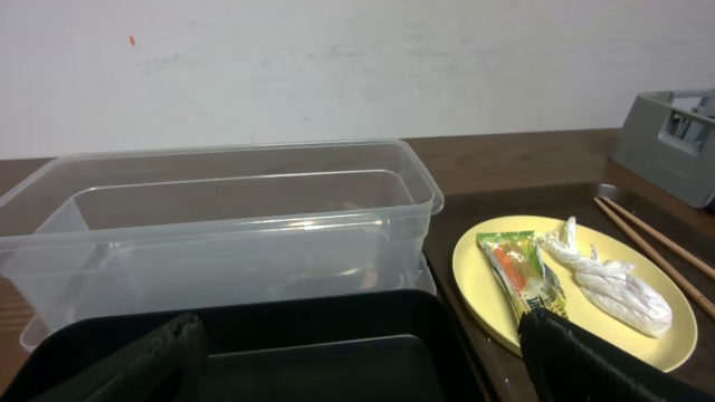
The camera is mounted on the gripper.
- What left-right and up-down translation of the end effector aligns it with the round pale-yellow plate at (x=664, y=352), leaving depth alone? Answer in cm. A rough figure will do.
= right: 22, down: 14
- Which side of the fingers is the white tissue at (x=621, y=295) on, and how far over? Answer in cm. A rough figure will do.
= right: 21
- How far ahead of your fingertips is the round pale-yellow plate at (x=664, y=352), counting only the way the gripper faces? Answer in cm. A rough figure will do.
= 12
